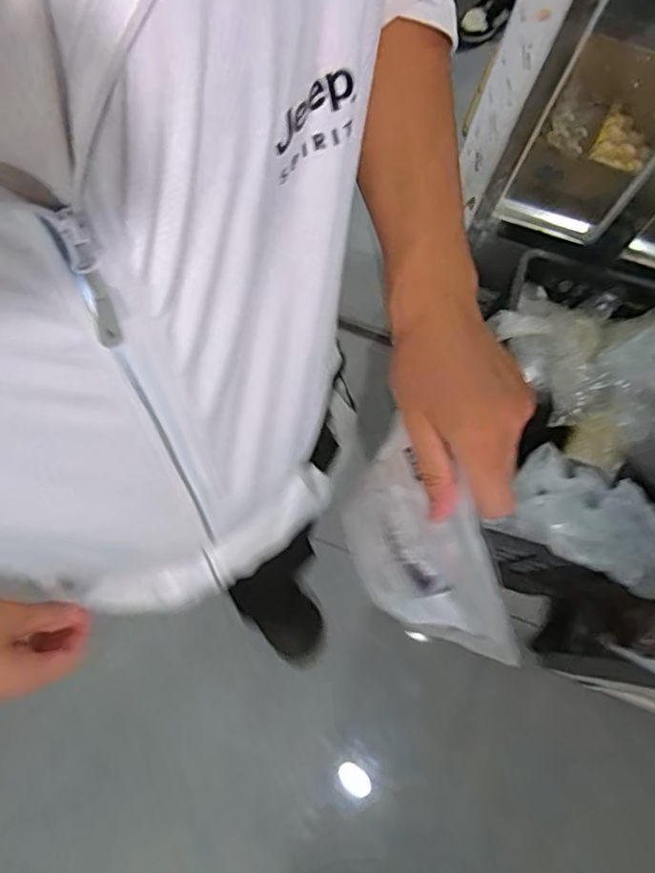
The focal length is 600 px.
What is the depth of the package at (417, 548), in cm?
43.4
